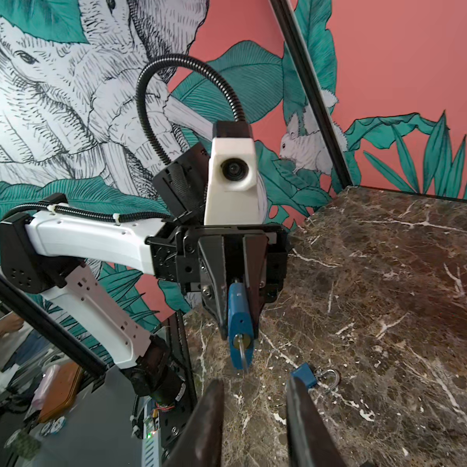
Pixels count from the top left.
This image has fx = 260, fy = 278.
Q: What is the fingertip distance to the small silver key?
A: 6.1 centimeters
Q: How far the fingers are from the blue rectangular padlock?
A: 6.2 centimeters
